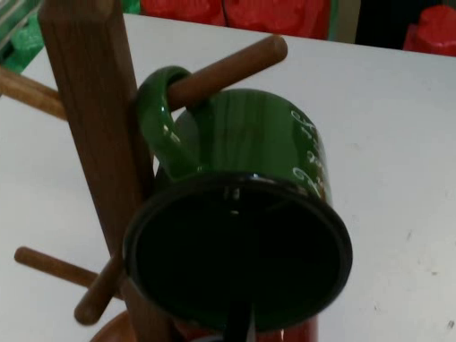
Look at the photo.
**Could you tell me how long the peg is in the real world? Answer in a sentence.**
That's around 4.6 cm.

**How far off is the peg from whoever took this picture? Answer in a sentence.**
I'd say 18.7 cm.

